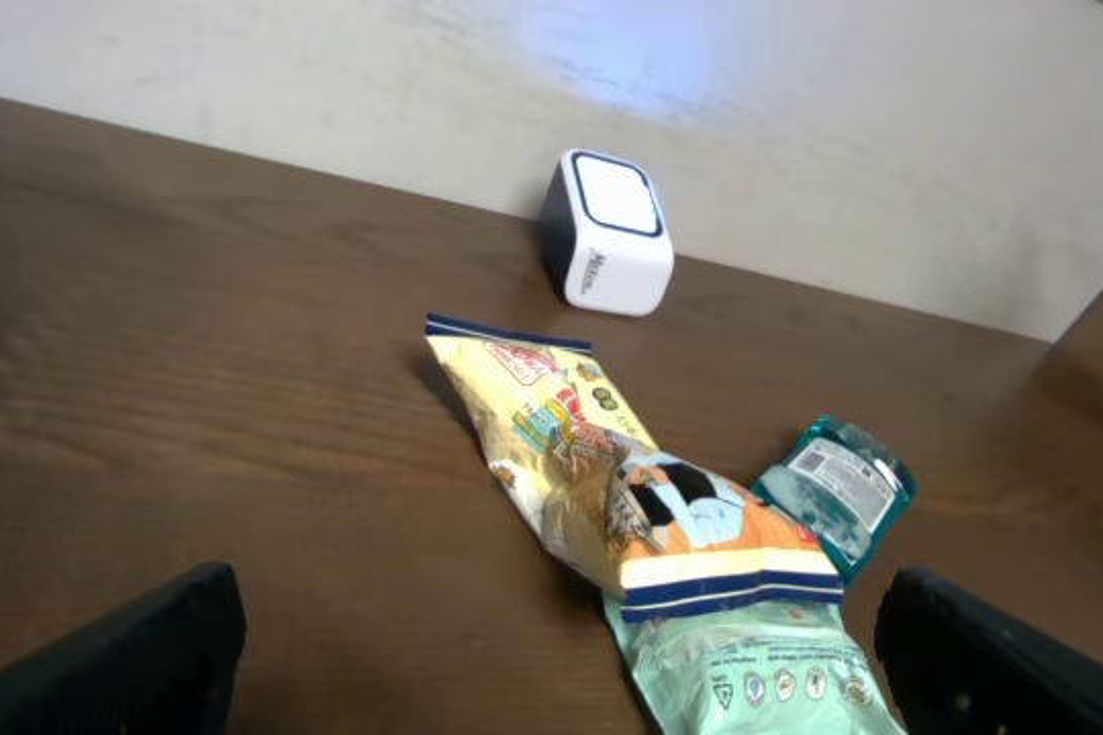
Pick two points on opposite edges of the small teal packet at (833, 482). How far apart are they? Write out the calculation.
Real size ≈ 6.5 cm
Endpoints: (797, 447), (883, 531)
Size in pixels = √((883 − 797)² + (531 − 447)²) = 120 px
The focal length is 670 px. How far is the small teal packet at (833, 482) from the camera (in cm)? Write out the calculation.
Depth = focal length × real size ÷ size in pixels = 670 × 6.5 ÷ 120 = 36.3 cm
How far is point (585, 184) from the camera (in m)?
0.516
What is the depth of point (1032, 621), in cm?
40.3
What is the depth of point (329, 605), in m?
0.255
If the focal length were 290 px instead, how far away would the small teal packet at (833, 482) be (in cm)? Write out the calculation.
Depth = focal length × real size ÷ size in pixels = 290 × 6.5 ÷ 120 = 15.7 cm
